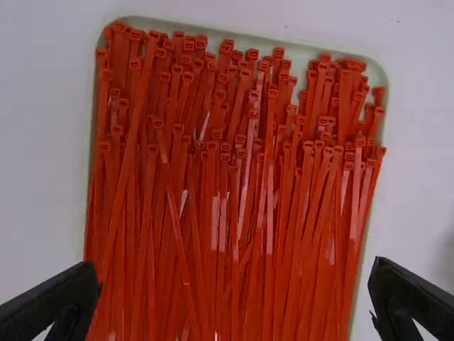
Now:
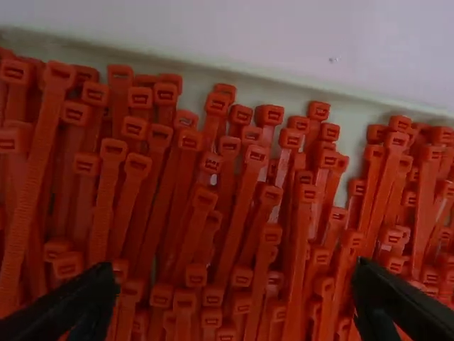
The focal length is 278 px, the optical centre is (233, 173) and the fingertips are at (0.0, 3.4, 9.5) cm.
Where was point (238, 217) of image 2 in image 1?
[237, 106]
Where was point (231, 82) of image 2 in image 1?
[232, 38]
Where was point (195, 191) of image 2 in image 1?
[215, 91]
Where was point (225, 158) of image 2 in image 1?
[230, 76]
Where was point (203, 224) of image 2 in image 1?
[219, 109]
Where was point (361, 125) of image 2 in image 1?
[305, 60]
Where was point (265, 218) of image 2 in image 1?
[251, 106]
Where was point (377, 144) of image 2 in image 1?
[312, 70]
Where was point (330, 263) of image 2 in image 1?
[290, 134]
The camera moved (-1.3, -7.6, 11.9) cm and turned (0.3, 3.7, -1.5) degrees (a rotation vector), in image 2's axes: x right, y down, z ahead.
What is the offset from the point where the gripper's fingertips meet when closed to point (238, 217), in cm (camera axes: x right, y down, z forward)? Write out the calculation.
In image 1: (237, 106)
Lens distortion: small
Corrected for the turn = (237, 106) rotated by (-0.3, -3.7, 1.5) degrees = (221, 107)
Disparity in y = 107 − 217 = -110 px
Pixels from centre = 107 − 173 = -66 px
Depth = (focal length × move down − pixels from centre × move ahead) / disparity = (278 × (-7.6) − (-66) × 11.9) / (-110) = (-2112.8 − (-785.4)) / (-110) = -1327.4 / (-110) = 12.1 cm
Right of the camera = (x − centre x) × depth / focal length = (238 − 233) × 12.1 / 278 = 0.2 cm
Down from the camera = (y − centre y) × depth / focal length = (217 − 173) × 12.1 / 278 = 1.9 cm
Offset = (right, down, depth) − fingertips = (0.2, 1.9, 12.1) − (0.0, 3.4, 9.5) = (0.2, -1.5, 2.6) cm
Would closing now pinch that exact spot? no
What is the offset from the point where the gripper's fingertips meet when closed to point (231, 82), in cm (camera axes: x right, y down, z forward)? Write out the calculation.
In image 1: (232, 38)
Lens distortion: small
Corrected for the turn = (232, 38) rotated by (-0.3, -3.7, 1.5) degrees = (218, 39)
Disparity in y = 39 − 82 = -43 px
Pixels from centre = 39 − 173 = -134 px
Depth = (focal length × move down − pixels from centre × move ahead) / disparity = (278 × (-7.6) − (-134) × 11.9) / (-43) = (-2112.8 − (-1594.6)) / (-43) = -518.2 / (-43) = 12.1 cm
Right of the camera = (x − centre x) × depth / focal length = (231 − 233) × 12.1 / 278 = -0.1 cm
Down from the camera = (y − centre y) × depth / focal length = (82 − 173) × 12.1 / 278 = -4.0 cm
Offset = (right, down, depth) − fingertips = (-0.1, -4.0, 12.1) − (0.0, 3.4, 9.5) = (-0.1, -7.4, 2.6) cm
Would closing now pinch that exact spot? no
